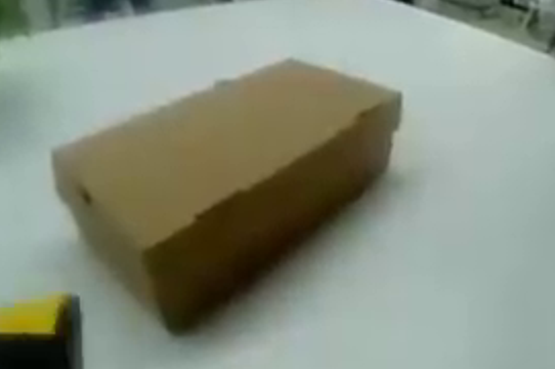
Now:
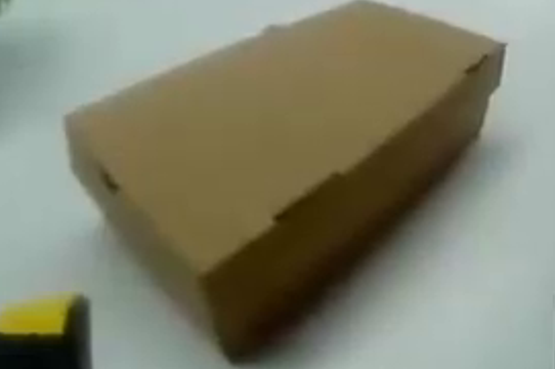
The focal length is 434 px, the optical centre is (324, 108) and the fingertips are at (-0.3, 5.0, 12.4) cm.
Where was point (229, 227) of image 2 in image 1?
[166, 223]
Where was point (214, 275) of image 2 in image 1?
[152, 253]
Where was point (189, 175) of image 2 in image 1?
[142, 190]
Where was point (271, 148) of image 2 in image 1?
[201, 172]
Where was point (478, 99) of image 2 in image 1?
[378, 139]
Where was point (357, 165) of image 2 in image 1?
[259, 183]
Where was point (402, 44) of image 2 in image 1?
[315, 95]
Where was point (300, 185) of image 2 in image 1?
[217, 196]
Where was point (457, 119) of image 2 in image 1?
[359, 154]
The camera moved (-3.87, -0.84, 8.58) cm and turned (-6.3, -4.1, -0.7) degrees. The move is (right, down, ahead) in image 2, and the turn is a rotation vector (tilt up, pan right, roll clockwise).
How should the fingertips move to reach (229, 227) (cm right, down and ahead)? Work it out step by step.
Same point in image 1: (166, 223)
Lens distortion: too large to triangulate
Estimated depth: about 16.8 cm
Right of the camera: about -3.9 cm
Down from the camera: about 4.8 cm
From the fingertips = (right, down, depth) - fingertips = (-3.9, 4.8, 16.8) - (-0.3, 5.0, 12.4) = (-3.6, -0.2, 4.4) cm
Between the fingers? no
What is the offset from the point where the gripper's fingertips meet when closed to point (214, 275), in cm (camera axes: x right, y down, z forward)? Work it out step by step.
Same point in image 1: (152, 253)
Lens distortion: significant, but it mostly cancels in the depth
Corrected for the turn = (152, 253) rotated by (6.3, 4.1, 0.7) degrees = (190, 197)
Parallax in y = 197 - 275 = -78 px
Pixels from centre = 197 - 108 = 89 px
Depth = (focal length * move down - pixels from centre * move ahead) / parallax = (434 * (-0.84) - 89 * 8.58) / (-78) = (-364.56 - 763.62) / (-78) = -1128.18 / (-78) = 14.5 cm
Right of the camera: about -4.0 cm
Down from the camera: about 6.1 cm
From the fingertips = (right, down, depth) - fingertips = (-4.0, 6.1, 14.5) - (-0.3, 5.0, 12.4) = (-3.7, 1.1, 2.1) cm
Between the fingers? no
